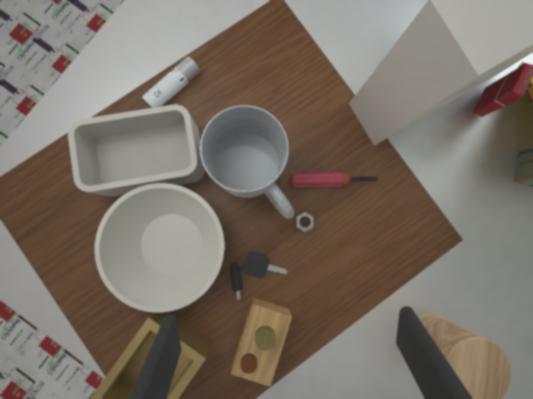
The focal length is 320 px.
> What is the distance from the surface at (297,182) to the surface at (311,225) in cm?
5.2
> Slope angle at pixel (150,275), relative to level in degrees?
50
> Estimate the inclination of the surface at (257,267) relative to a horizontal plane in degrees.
0
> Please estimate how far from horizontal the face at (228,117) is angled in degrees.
89
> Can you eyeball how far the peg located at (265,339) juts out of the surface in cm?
1.0
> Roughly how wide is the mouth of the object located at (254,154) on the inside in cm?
7.8
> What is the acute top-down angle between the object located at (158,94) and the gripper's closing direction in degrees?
42
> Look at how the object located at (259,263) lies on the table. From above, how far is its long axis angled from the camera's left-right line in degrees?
15
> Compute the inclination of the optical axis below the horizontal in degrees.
85
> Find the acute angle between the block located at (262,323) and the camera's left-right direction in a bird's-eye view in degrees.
72
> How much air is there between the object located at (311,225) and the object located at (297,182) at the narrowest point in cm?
2.8
